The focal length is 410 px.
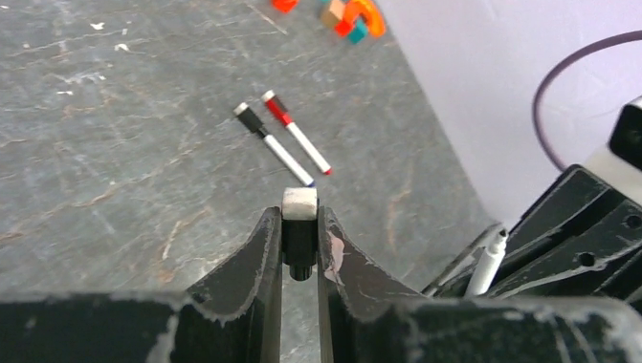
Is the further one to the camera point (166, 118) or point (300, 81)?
point (300, 81)

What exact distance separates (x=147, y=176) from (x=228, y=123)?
106mm

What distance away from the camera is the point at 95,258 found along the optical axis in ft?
0.86

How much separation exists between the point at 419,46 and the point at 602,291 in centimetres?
66.0

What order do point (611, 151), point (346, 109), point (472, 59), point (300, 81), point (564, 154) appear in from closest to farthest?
point (611, 151) → point (300, 81) → point (346, 109) → point (564, 154) → point (472, 59)

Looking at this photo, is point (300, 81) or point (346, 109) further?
point (346, 109)

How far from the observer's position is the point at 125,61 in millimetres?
337

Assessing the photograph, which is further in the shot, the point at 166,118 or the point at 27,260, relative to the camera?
the point at 166,118

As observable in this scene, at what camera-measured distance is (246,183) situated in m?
0.38

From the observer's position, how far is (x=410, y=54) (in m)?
0.83

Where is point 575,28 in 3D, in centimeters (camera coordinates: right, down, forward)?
(40.8, -24.7, 66.4)

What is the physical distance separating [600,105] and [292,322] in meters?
0.61

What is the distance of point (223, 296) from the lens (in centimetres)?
7.6

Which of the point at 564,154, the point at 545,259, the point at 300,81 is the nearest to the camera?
the point at 545,259

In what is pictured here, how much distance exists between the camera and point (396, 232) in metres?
0.53

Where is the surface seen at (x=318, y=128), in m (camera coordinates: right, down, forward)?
(-0.004, -0.064, 0.496)

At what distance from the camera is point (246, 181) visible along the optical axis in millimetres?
380

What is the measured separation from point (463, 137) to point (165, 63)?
0.59m

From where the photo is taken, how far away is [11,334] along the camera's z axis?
0.03 m

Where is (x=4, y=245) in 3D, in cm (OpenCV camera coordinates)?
(-18.2, 3.7, 23.0)

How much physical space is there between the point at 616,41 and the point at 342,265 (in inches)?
29.15

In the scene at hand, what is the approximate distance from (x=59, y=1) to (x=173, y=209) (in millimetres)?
190

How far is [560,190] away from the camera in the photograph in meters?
0.25
